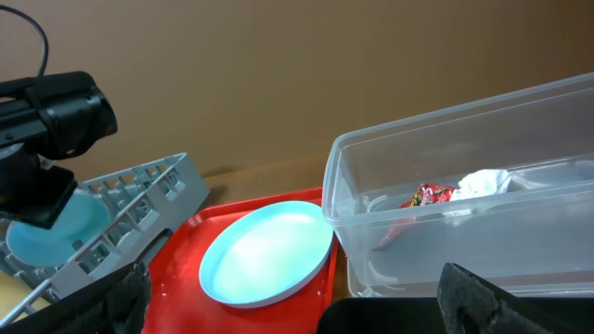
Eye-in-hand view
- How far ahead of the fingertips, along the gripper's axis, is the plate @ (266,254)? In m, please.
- 0.243 meters
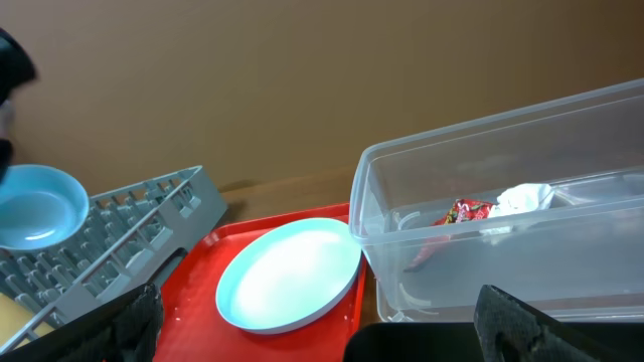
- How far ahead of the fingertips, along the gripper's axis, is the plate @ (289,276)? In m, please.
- 0.243 meters
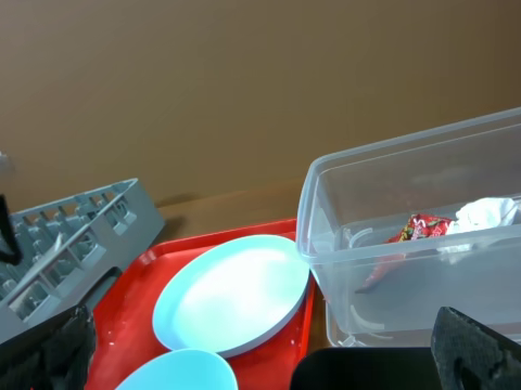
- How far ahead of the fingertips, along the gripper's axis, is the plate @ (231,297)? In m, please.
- 0.243 meters
